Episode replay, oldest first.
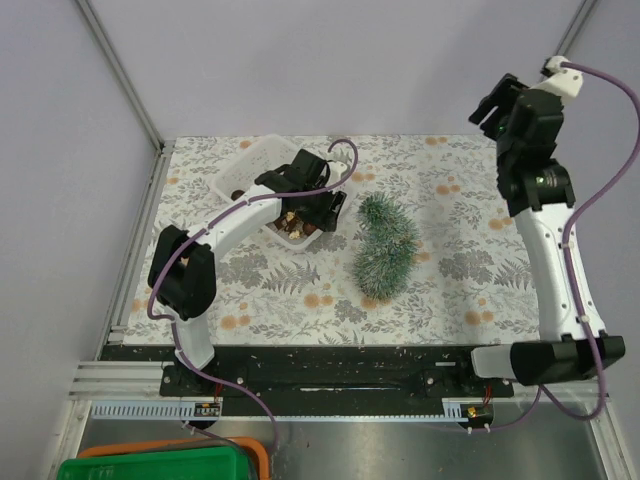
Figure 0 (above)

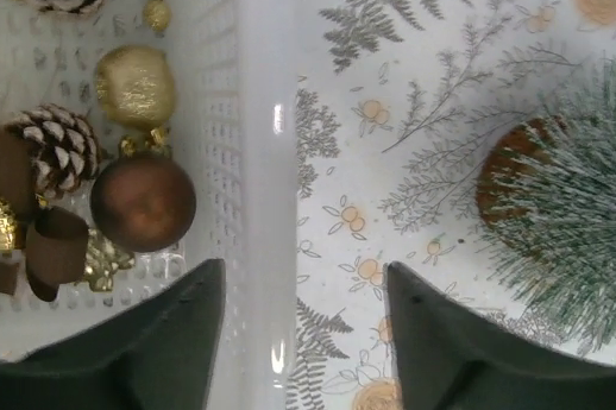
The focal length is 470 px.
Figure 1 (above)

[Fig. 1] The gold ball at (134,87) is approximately 3 centimeters in width.
